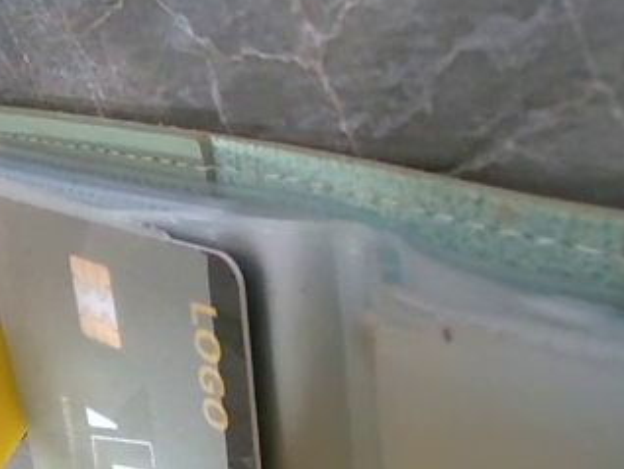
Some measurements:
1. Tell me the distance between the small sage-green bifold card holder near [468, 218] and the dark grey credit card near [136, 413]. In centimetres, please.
distance from the small sage-green bifold card holder near [468, 218] to the dark grey credit card near [136, 413] is roughly 5.3 centimetres
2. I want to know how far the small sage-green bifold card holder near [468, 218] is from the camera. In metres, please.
Looking through the camera, the small sage-green bifold card holder near [468, 218] is about 0.063 metres away.
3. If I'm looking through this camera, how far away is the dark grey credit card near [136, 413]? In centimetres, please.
The z-distance from the camera to the dark grey credit card near [136, 413] is 9.5 centimetres.
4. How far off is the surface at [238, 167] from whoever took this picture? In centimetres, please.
From the lens, the surface at [238, 167] is about 8.0 centimetres away.
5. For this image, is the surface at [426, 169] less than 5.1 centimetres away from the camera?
No.
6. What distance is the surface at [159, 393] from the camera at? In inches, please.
Relative to the camera, the surface at [159, 393] sits at a depth of 3.6 inches.
